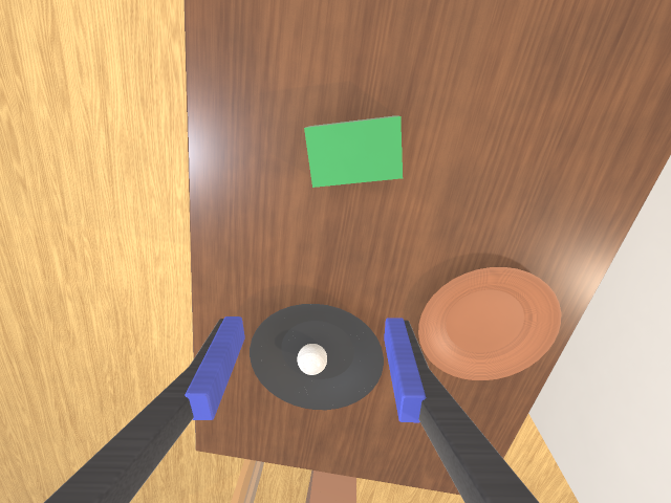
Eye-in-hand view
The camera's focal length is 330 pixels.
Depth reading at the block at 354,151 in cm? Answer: 31.3
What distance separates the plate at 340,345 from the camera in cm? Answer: 44.9
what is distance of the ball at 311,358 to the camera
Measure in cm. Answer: 41.8
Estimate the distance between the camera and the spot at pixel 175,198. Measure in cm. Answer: 131.2
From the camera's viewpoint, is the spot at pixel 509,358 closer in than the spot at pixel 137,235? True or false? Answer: true
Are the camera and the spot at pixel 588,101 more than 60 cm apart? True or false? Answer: false
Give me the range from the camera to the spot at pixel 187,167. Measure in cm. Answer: 125.9
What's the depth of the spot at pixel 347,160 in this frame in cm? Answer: 31.7
